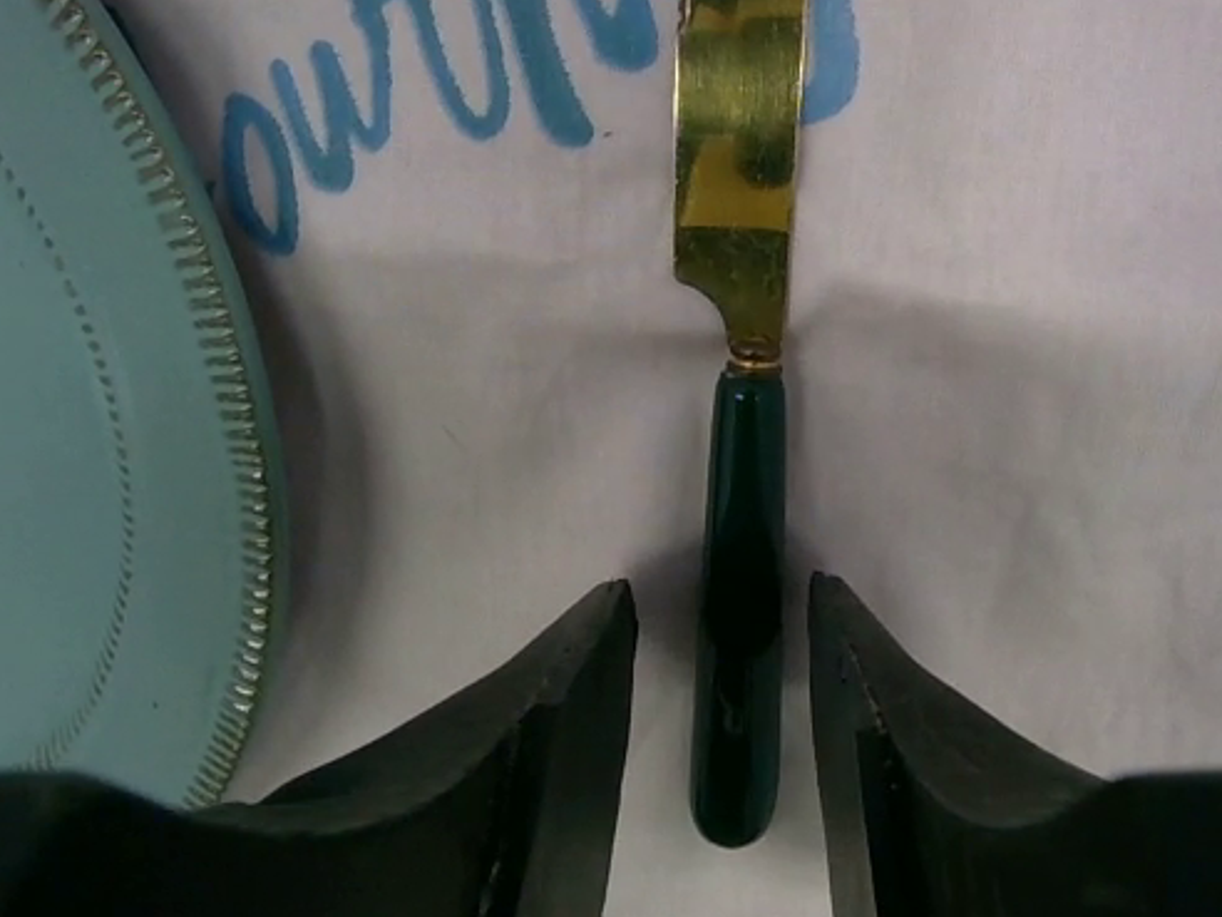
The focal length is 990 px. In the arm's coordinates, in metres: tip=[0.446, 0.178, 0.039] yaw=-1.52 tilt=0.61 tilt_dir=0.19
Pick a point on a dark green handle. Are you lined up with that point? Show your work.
Dark green handle: pixel (736, 657)
Going straight down, the gripper lands at: (720, 599)
Gap right in the image ≈ 0.003 m
Gap up in the image ≈ -0.009 m
Image right, in the arm's axes = (cos(yaw), sin(yaw)) = (cos(-1.52), sin(-1.52)) = (0.051, -0.999)
Image up, in the arm's axes = (-sin(yaw), cos(yaw)) = (0.999, 0.051)
Move = gap right × image right + gap up × image up = 0.003 × (0.051, -0.999) + (-0.009) × (0.999, 0.051) = (-0.009, -0.003) m
Goal = tip + move = (0.446, 0.178) + (-0.009, -0.003) = (0.437, 0.175) m
Distance to move = √((-0.009)² + (-0.003)²) = 0.009 m
Lined up (within 0.02 m)? 0.009 < 0.02, so yes
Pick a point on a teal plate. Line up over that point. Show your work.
Teal plate: pixel (117, 463)
Going straight down, the gripper lands at: (720, 599)
Gap right in the image ≈ -0.089 m
Gap up in the image ≈ 0.023 m
Image right, in the arm's axes = (cos(yaw), sin(yaw)) = (cos(-1.52), sin(-1.52)) = (0.051, -0.999)
Image up, in the arm's axes = (-sin(yaw), cos(yaw)) = (0.999, 0.051)
Move = gap right × image right + gap up × image up = -0.089 × (0.051, -0.999) + 0.023 × (0.999, 0.051) = (0.018, 0.090) m
Goal = tip + move = (0.446, 0.178) + (0.018, 0.090) = (0.464, 0.268) m
Distance to move = √(0.018² + 0.090²) = 0.092 m
Already lined up (within 0.02 m)? 0.092 ≥ 0.02, so no
